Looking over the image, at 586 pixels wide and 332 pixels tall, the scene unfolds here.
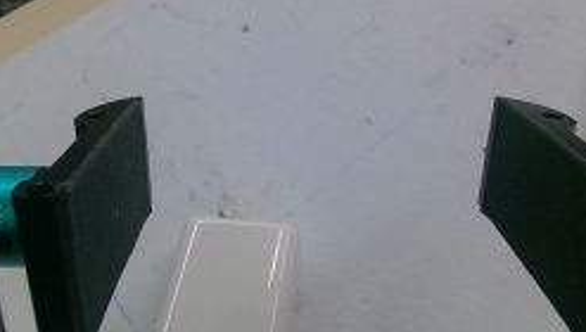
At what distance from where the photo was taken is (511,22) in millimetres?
288

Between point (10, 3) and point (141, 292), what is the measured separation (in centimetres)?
152.7

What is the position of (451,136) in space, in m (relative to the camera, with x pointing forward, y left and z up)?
(0.249, -0.076, 0.015)

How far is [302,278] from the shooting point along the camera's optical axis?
0.710 feet

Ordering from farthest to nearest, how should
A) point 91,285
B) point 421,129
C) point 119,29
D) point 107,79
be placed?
1. point 119,29
2. point 107,79
3. point 421,129
4. point 91,285

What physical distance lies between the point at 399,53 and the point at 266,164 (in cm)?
10.0

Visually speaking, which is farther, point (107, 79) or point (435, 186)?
point (107, 79)

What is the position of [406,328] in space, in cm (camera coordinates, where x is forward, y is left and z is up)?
(20.2, -4.3, -6.1)

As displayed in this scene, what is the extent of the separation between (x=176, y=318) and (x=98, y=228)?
115mm

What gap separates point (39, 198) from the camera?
0.226ft

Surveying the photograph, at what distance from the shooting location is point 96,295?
3.11 inches

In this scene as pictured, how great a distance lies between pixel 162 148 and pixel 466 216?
148 mm

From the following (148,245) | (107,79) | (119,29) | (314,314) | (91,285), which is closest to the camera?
(91,285)

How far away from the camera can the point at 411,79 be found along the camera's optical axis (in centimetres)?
27.2

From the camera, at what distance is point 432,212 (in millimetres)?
228

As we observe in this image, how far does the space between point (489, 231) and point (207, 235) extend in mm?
117

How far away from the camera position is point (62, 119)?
0.277m

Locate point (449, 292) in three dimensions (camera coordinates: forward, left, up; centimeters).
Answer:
(20.8, -6.1, -4.9)

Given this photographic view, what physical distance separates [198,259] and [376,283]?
7.2cm

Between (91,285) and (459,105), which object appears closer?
(91,285)

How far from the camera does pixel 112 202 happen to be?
0.281 ft

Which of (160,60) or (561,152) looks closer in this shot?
(561,152)

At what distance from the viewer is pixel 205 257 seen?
0.197 m
